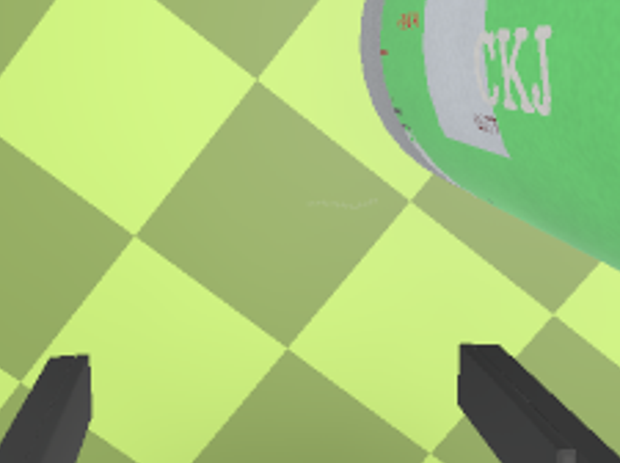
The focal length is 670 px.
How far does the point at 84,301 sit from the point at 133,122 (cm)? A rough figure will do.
Just about 4 centimeters.
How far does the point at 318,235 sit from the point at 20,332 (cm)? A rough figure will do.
Just about 6 centimeters.
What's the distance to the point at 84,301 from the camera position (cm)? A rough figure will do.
Approximately 13 centimeters.
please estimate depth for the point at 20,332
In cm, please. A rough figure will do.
It's about 13 centimeters away.
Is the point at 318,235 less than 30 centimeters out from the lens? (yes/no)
Yes
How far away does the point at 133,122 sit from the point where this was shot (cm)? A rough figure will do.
The point at 133,122 sits about 12 centimeters away.
